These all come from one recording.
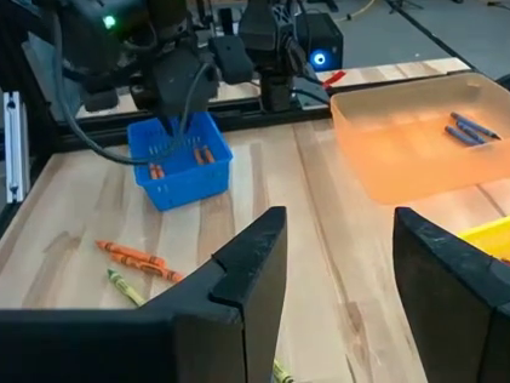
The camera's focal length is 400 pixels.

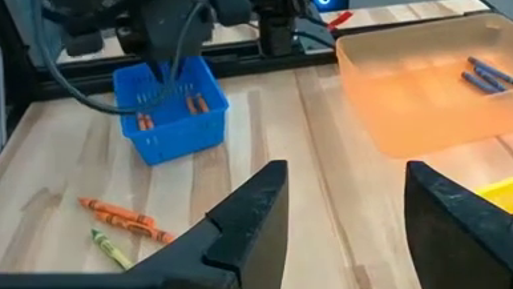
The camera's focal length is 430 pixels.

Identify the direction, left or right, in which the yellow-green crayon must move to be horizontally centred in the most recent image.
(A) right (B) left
A
